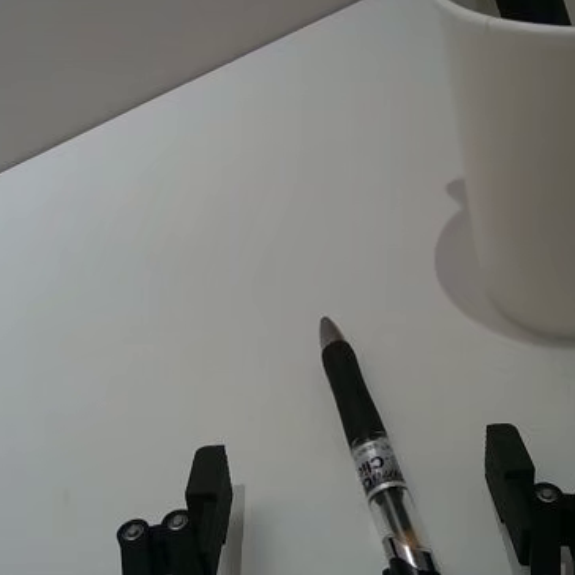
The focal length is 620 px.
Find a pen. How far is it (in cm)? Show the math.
Location: (398, 526)
Endpoints: (355, 459), (391, 447)
Apparent span = √((391 − 355)² + (459 − 447)²) = 38 px
Real span ≈ 1.1 cm
Distance from the camera = focal length × real span ÷ apparent span = 620 × 1.1 ÷ 38 = 17.9 cm
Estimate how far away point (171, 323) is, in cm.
25.2
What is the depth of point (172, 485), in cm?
19.9
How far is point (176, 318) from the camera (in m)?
0.25
